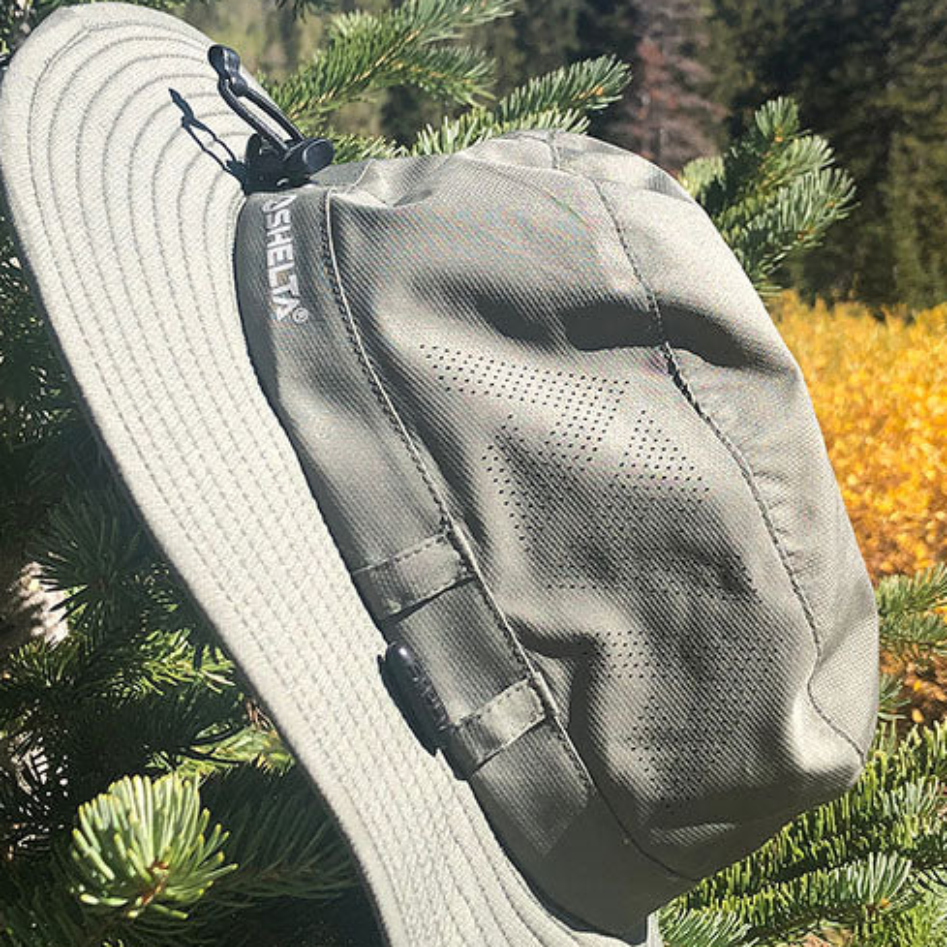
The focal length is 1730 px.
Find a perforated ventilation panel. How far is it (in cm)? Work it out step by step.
Position in the image: (626, 583)
Endpoints: (521, 363), (738, 827)
Span in the image = sqrt((738 - 521)**2 + (827 - 363)**2) = 512 px
Physical span ~ 14.3 cm
Distance from the camera = focal length * physical span / span in the image = 1730 * 14.3 / 512 = 48.3 cm
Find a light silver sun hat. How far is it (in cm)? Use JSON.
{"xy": [471, 550], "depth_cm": 47.5}
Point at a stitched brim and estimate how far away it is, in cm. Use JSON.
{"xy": [306, 643], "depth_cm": 43.8}
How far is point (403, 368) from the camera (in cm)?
47.1
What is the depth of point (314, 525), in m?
0.46
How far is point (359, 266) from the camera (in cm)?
47.7
